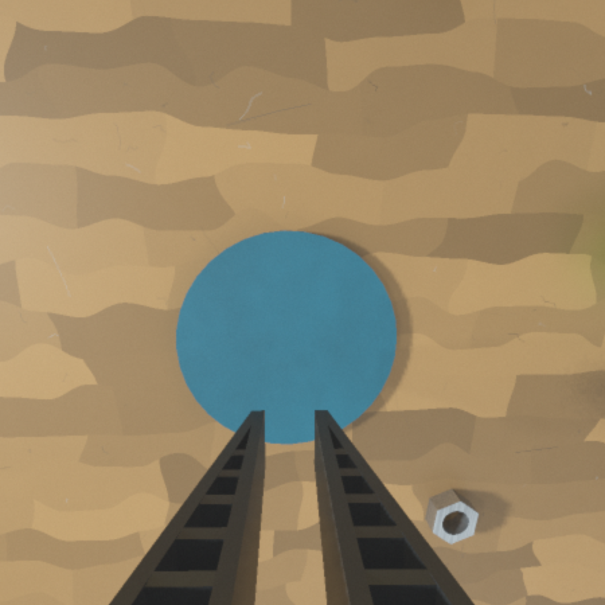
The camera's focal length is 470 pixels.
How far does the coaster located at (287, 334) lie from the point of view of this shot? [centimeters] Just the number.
18.9
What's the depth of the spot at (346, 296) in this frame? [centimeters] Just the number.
18.8
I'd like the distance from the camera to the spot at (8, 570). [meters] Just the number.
0.202
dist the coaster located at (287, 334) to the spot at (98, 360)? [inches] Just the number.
3.1
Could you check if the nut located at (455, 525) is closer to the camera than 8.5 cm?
No
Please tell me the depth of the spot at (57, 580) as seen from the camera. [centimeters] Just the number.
20.4
